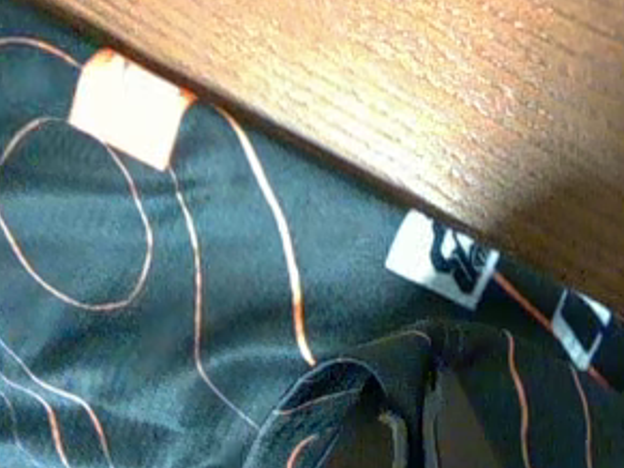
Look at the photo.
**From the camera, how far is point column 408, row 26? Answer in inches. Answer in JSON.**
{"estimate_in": 5.5}

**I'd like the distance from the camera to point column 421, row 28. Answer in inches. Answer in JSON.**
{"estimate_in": 5.5}

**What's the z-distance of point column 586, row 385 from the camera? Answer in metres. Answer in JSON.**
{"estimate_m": 0.132}

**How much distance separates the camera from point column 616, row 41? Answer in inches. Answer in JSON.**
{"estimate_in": 5.0}

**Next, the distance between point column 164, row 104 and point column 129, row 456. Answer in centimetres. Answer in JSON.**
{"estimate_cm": 7.7}

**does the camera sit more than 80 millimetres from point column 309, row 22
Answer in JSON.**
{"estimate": true}

